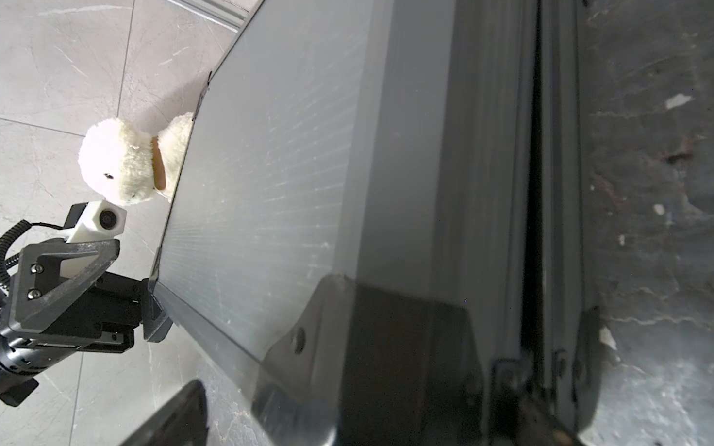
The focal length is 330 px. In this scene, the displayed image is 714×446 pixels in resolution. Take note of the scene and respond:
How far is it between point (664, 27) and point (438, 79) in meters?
0.119

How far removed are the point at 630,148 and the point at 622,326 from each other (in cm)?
6.7

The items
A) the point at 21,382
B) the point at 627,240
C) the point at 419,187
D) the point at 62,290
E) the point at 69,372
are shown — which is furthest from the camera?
the point at 69,372

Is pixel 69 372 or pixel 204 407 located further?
pixel 69 372

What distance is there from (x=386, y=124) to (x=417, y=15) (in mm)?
30

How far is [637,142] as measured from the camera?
13.0cm

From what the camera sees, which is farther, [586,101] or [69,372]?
[69,372]

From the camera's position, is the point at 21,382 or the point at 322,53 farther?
the point at 21,382

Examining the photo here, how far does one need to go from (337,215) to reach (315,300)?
0.078 ft

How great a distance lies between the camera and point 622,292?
13.0 cm

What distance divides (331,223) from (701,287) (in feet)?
0.425

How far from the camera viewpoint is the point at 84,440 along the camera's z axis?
0.614 metres

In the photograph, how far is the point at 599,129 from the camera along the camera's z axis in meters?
0.141

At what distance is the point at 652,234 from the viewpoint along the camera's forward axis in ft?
0.407

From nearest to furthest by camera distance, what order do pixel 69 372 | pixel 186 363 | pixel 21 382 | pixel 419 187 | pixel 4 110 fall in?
pixel 419 187
pixel 21 382
pixel 4 110
pixel 69 372
pixel 186 363

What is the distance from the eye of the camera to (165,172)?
0.514 metres

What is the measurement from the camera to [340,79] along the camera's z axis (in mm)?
112

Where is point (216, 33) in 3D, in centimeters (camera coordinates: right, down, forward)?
(-28.3, -35.7, 64.5)

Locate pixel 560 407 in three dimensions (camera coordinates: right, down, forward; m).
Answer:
(0.060, 0.051, 0.098)

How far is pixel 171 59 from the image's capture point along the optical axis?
608 millimetres

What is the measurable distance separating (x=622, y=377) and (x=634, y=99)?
10.4cm

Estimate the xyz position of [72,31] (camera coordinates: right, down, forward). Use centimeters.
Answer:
(-46.5, -29.2, 52.4)

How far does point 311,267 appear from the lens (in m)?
0.101
